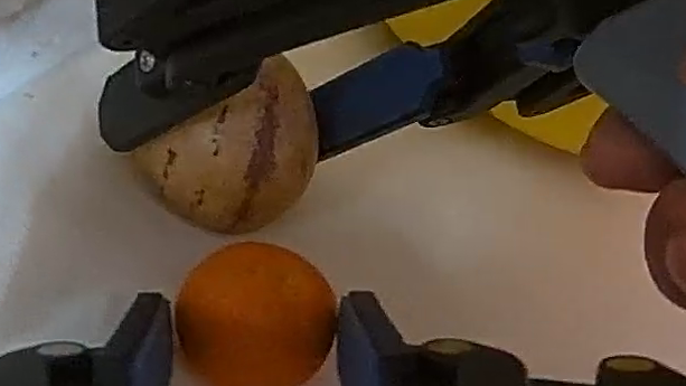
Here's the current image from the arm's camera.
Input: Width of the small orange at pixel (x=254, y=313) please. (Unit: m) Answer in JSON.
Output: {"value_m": 0.031}
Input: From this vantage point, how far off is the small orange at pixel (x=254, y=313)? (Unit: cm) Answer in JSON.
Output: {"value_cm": 15.0}
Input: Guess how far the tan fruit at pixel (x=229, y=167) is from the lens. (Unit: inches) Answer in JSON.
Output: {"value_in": 7.5}
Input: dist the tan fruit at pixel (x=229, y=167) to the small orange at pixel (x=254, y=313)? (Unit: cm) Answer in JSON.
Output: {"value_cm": 4.8}
